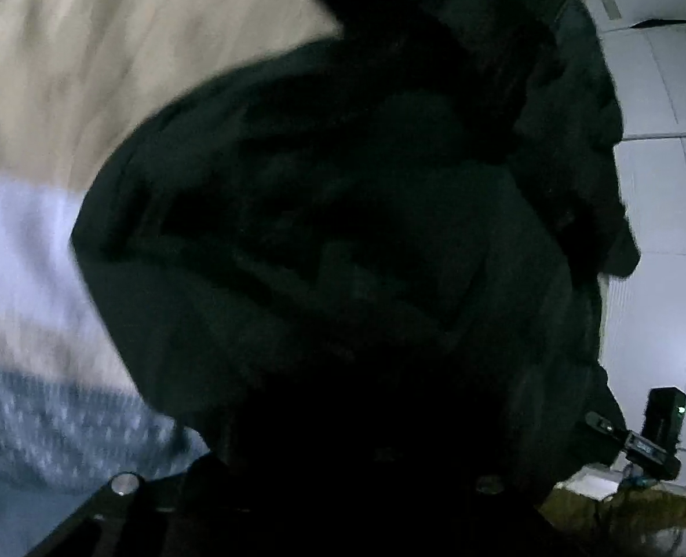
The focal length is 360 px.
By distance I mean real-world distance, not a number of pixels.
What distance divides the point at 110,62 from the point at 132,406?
175 millimetres

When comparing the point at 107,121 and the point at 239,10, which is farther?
the point at 239,10

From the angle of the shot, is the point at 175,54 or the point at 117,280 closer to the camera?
the point at 117,280

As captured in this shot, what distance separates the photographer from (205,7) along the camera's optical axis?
158mm

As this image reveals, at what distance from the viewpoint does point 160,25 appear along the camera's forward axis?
14.5 centimetres

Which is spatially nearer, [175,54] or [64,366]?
[64,366]

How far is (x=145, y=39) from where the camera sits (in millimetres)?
141

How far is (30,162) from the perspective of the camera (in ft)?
0.38

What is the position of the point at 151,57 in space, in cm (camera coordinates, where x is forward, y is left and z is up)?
(14.4, 9.8, 11.9)

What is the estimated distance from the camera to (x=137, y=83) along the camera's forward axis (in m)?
0.14

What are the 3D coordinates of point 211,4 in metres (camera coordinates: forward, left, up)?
(0.159, 0.074, 0.166)

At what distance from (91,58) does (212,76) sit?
0.07 metres

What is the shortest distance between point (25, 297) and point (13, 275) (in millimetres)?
13

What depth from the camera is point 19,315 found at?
0.372 ft

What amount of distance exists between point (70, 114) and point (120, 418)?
5.92 inches

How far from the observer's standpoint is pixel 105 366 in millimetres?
133

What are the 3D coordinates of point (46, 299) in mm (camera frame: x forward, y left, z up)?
(120, 132, -8)

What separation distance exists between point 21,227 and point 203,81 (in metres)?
0.12

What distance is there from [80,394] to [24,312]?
0.154ft

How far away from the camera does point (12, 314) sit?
0.11m

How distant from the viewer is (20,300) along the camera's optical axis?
0.11 meters
